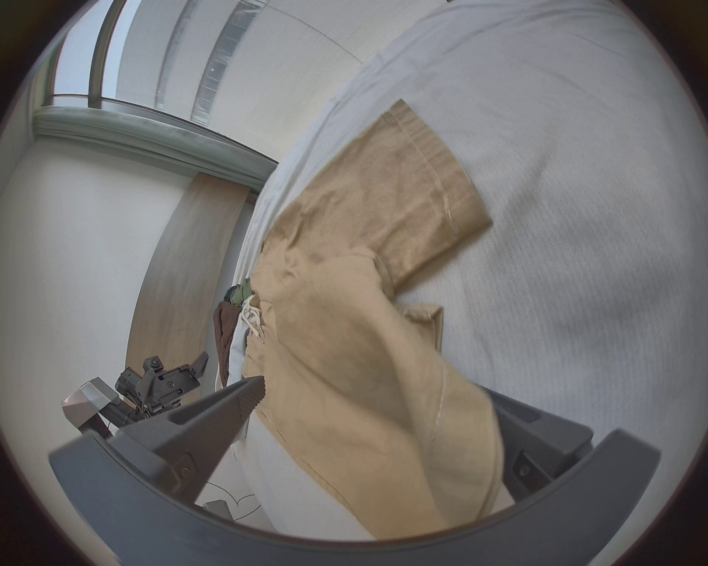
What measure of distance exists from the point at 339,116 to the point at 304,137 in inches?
15.48

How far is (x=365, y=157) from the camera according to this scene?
21.5 centimetres

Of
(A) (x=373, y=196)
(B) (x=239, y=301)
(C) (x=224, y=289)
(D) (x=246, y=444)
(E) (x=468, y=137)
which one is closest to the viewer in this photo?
(E) (x=468, y=137)

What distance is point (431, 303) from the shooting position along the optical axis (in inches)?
4.47

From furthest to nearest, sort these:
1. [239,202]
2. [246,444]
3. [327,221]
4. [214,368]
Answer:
[239,202], [214,368], [246,444], [327,221]

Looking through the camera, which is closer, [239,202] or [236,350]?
[236,350]

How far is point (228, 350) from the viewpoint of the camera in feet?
1.423

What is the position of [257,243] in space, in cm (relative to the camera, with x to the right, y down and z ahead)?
(-34.0, -14.6, 62.5)

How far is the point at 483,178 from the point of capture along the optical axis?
9.9 centimetres

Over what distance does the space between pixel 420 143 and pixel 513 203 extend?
0.368 ft

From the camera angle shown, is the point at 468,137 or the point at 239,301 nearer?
the point at 468,137

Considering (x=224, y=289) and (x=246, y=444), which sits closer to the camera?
(x=246, y=444)

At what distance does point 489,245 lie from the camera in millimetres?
91

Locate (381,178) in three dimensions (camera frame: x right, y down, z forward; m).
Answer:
(0.029, -0.108, 0.179)

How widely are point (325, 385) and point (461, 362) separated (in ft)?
0.403

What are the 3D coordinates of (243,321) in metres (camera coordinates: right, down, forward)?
(-0.268, 0.090, 0.421)

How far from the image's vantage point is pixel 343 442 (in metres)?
0.135

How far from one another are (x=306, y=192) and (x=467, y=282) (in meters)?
0.282

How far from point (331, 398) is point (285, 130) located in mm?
1277

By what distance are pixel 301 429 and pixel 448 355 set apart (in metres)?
0.182

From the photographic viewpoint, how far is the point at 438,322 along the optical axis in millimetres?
106

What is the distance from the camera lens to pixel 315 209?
0.269 metres

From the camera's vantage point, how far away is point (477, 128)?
107 millimetres
